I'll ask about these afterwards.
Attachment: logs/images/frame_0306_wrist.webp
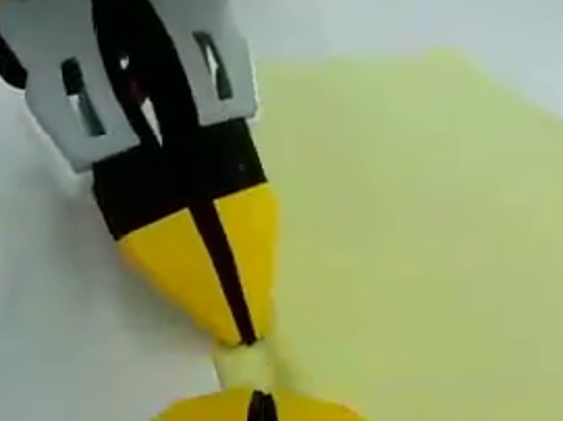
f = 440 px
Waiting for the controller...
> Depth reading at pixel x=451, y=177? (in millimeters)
It's 187 mm away.
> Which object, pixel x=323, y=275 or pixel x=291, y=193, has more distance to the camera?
Pixel x=291, y=193 sits farther back.
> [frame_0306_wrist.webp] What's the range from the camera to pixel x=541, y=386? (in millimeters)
Its depth is about 112 mm.
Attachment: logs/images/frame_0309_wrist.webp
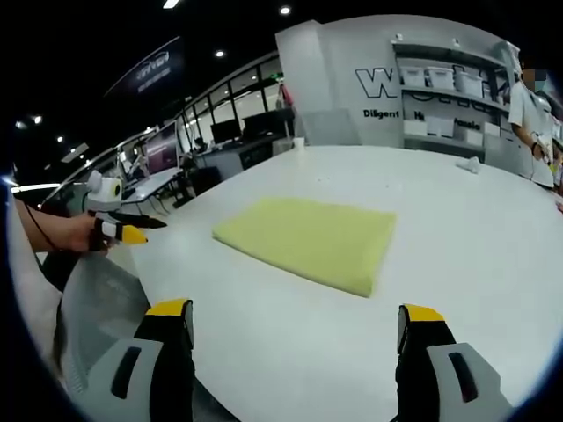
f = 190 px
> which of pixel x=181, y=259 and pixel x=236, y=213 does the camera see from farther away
Looks like pixel x=236, y=213.
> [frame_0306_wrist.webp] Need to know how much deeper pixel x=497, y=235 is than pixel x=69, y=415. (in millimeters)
43 mm, approximately.
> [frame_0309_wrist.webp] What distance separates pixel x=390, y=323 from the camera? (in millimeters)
It's roughly 181 mm from the lens.
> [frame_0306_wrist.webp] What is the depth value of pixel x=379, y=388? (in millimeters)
Maybe 120 mm.
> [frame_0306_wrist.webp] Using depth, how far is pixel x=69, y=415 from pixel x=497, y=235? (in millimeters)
Approximately 167 mm.
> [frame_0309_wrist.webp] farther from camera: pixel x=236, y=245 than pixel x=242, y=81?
no
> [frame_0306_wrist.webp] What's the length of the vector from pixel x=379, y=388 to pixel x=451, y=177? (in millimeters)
About 106 mm.
